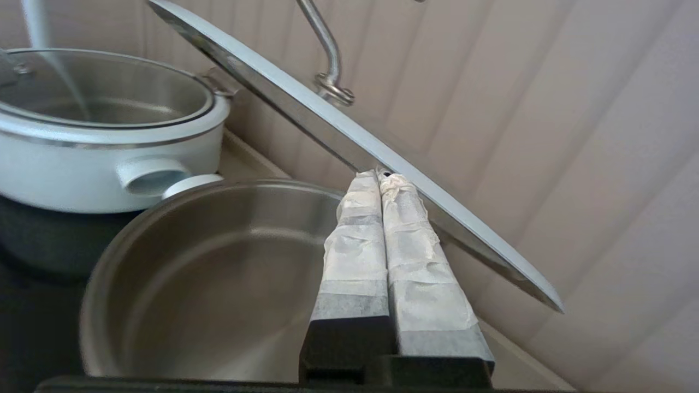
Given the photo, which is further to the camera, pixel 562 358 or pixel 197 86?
pixel 197 86

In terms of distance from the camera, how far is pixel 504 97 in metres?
0.395

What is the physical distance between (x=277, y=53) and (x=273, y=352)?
18.51 inches

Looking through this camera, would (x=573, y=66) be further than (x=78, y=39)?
No

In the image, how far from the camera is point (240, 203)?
418mm

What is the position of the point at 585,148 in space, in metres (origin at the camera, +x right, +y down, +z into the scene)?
(0.239, -0.051, 0.359)

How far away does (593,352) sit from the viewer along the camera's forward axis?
1.315 ft

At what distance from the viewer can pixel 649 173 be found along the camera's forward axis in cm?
33.3

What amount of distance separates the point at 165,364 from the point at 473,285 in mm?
370

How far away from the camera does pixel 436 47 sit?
1.404 feet

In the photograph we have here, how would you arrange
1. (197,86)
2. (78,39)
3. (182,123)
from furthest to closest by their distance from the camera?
(78,39)
(197,86)
(182,123)

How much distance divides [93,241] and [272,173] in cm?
28.3

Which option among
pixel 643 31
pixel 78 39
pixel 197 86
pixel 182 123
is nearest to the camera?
pixel 643 31

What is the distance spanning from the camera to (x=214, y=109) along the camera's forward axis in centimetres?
54.5

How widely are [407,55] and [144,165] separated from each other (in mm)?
358

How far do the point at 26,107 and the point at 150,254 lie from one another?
34.7 centimetres

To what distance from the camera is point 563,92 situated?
0.359 meters

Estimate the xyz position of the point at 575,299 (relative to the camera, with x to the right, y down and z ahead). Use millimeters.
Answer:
(254, 116, 398)

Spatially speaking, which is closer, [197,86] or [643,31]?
[643,31]

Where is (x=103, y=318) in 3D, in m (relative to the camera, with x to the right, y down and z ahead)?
(-0.176, 0.085, 0.245)

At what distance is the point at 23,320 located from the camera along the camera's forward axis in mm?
329

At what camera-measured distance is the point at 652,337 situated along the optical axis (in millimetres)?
363

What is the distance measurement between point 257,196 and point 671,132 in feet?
1.386
